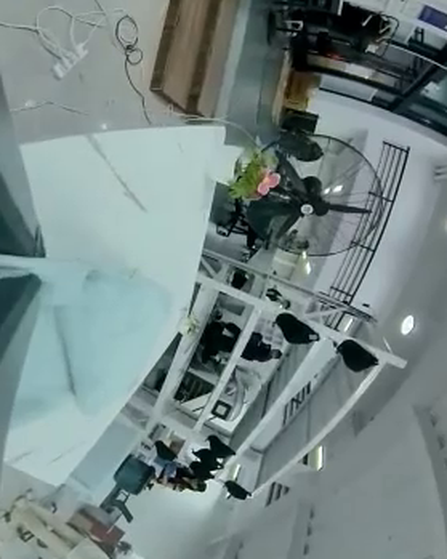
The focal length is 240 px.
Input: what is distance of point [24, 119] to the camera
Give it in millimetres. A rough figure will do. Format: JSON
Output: {"result_mm": 575}
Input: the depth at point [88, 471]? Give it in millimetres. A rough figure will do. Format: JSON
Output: {"result_mm": 1221}
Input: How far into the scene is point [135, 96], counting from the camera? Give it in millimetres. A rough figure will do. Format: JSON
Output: {"result_mm": 1077}
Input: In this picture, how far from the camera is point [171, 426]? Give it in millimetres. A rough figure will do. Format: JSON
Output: {"result_mm": 2681}
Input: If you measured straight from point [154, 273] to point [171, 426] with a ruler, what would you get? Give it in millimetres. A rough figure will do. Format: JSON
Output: {"result_mm": 2892}
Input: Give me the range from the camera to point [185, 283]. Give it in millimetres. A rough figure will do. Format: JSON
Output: {"result_mm": 730}
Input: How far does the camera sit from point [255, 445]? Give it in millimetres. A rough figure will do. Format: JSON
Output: {"result_mm": 2656}
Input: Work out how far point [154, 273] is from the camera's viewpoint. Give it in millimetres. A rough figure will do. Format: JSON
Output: {"result_mm": 475}
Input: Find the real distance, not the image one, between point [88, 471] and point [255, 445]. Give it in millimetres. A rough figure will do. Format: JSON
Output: {"result_mm": 2019}
